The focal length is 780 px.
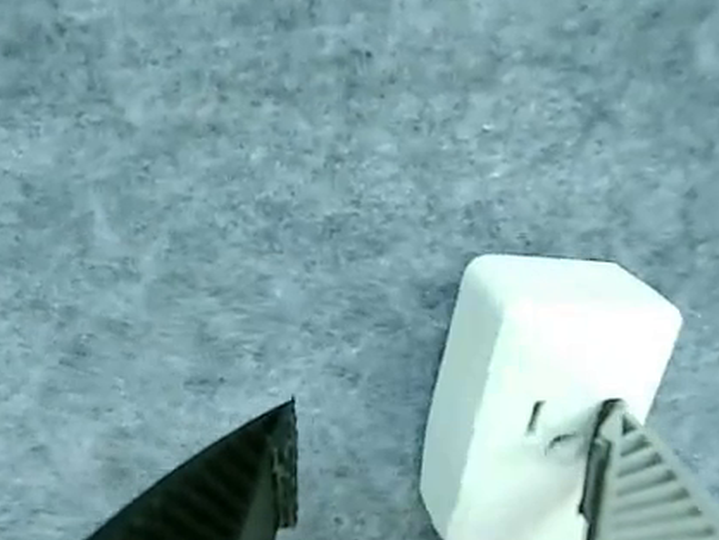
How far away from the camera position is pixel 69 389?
13.9cm

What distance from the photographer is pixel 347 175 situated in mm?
127

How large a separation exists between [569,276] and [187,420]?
7.2cm

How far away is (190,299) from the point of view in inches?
5.26

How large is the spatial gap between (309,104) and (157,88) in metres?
0.024

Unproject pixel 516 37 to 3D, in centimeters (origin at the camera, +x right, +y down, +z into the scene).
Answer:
(2.4, -3.5, 12.1)

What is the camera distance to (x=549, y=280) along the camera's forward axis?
0.122m

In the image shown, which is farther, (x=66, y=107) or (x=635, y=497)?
(x=66, y=107)

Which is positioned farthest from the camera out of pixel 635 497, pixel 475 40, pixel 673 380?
pixel 673 380

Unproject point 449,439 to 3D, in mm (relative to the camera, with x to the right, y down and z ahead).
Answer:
(15, 29, 131)

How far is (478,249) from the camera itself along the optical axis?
0.432 ft

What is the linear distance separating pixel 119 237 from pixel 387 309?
4.7cm

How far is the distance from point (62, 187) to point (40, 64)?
0.019 metres

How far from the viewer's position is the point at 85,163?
126 millimetres

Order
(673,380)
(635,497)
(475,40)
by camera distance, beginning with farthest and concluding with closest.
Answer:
(673,380), (475,40), (635,497)

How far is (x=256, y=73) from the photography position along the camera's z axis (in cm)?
12.2

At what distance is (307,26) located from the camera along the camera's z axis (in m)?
0.119

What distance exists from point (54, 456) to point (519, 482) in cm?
8.6

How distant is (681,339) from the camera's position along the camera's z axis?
138mm

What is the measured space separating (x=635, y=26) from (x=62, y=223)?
0.312 ft

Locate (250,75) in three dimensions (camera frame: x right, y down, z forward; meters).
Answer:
(-0.017, -0.030, 0.122)

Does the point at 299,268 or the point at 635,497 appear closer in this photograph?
the point at 635,497
